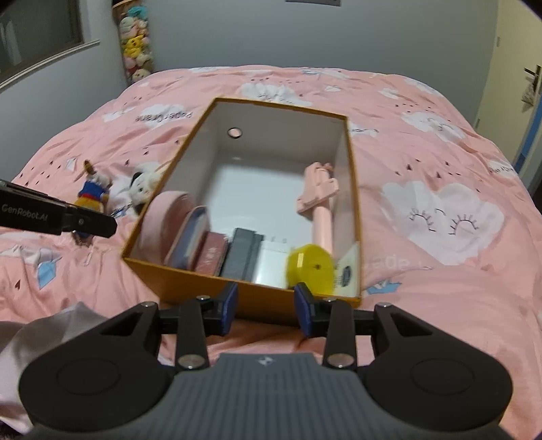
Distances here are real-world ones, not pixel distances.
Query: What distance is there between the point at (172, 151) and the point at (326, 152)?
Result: 33.1 centimeters
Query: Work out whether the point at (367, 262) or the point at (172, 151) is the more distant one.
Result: the point at (172, 151)
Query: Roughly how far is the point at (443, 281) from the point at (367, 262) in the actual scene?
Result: 10.2 centimeters
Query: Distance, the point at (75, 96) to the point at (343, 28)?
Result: 209.9 centimeters
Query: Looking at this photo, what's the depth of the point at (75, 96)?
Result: 127.3 centimeters
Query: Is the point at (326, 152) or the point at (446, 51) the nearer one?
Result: the point at (326, 152)
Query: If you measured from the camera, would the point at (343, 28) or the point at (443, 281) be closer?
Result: the point at (443, 281)
